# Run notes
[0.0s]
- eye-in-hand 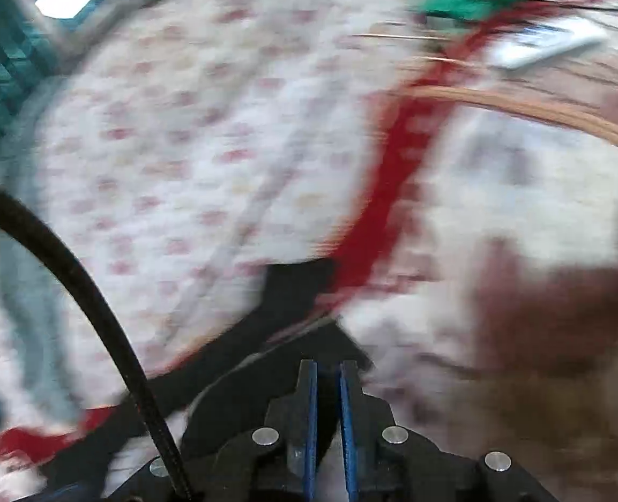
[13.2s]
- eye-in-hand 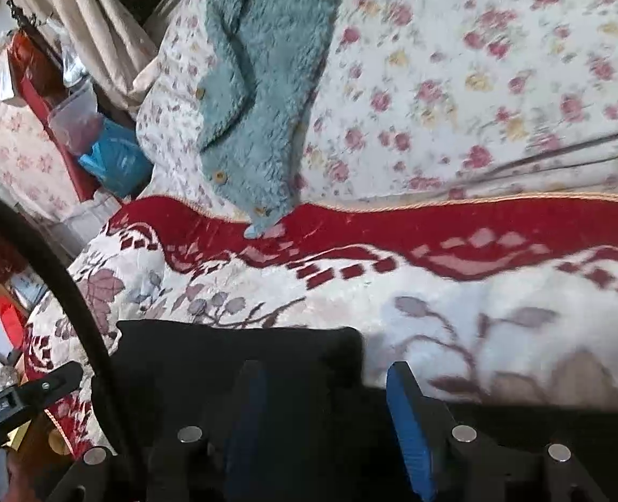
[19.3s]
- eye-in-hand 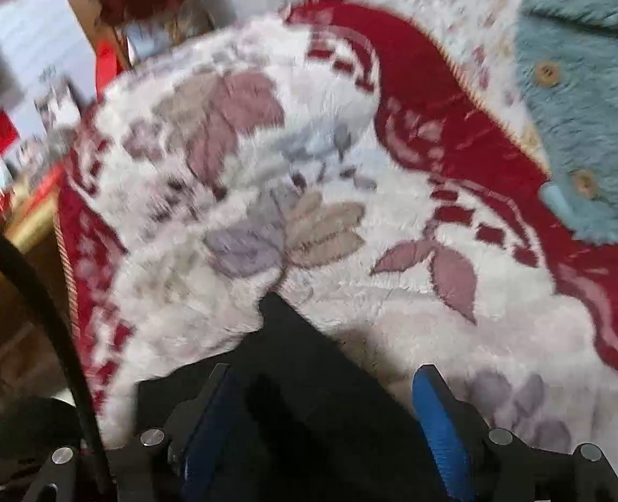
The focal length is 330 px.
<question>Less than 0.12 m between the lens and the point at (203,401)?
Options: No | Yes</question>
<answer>Yes</answer>
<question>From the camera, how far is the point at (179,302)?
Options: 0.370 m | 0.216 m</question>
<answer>0.216 m</answer>
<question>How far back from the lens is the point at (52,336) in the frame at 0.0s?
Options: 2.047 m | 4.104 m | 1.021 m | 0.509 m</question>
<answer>0.509 m</answer>
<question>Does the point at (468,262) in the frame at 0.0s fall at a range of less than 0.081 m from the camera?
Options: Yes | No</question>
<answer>No</answer>
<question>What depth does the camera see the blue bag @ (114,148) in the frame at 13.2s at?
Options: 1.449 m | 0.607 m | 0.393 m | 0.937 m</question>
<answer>0.937 m</answer>
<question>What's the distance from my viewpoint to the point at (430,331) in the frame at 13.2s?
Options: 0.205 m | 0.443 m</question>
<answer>0.205 m</answer>
